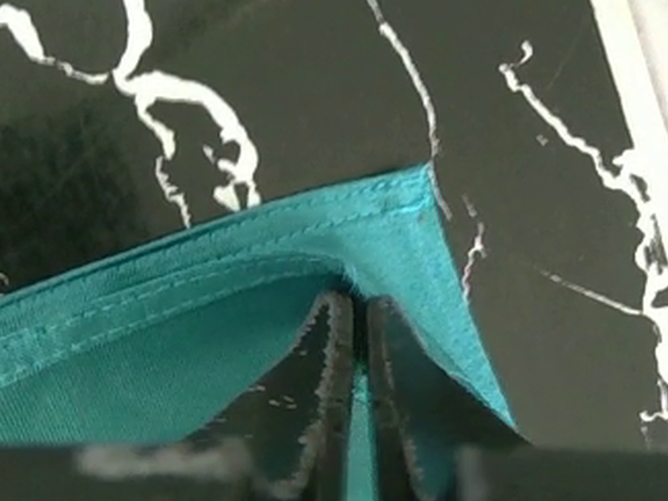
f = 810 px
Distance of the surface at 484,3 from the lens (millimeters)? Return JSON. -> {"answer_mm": 180}
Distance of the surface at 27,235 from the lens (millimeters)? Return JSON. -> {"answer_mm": 141}
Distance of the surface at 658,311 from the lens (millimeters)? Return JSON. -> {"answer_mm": 206}
